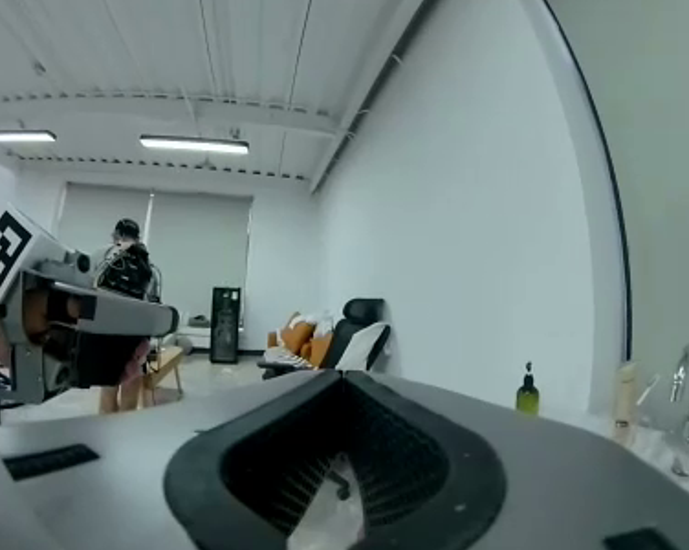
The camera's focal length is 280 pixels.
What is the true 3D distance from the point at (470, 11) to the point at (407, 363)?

around 1.8 meters

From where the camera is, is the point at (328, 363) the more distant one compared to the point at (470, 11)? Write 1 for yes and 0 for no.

1

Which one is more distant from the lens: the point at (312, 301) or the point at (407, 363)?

the point at (312, 301)

